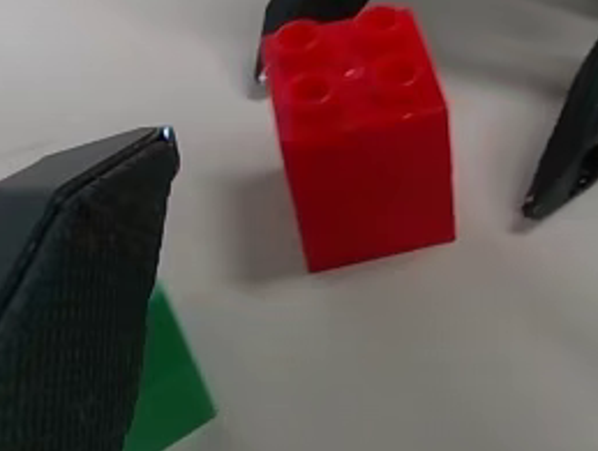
The z-distance from the camera to the point at column 529, row 209 is 178 millimetres.
The vector from the point at column 236, row 84 to the point at column 326, row 336 has a length of 76 millimetres.
The distance between the lens and the point at column 259, row 361 is 173 millimetres.
Measured from the camera, the point at column 303, row 112 is 157 millimetres away.
